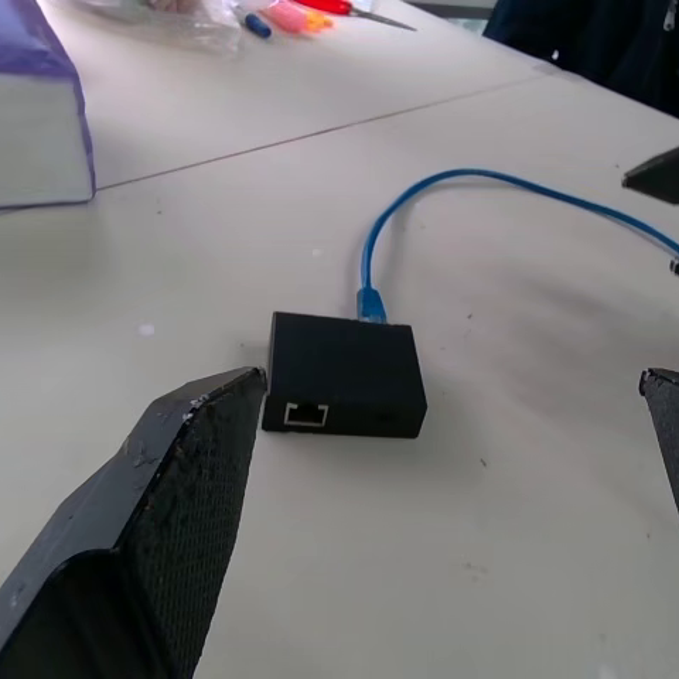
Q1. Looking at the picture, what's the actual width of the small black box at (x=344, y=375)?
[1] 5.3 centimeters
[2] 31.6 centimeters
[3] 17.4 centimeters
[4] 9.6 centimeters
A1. 1

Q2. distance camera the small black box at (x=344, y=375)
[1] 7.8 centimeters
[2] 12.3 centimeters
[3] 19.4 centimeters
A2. 3

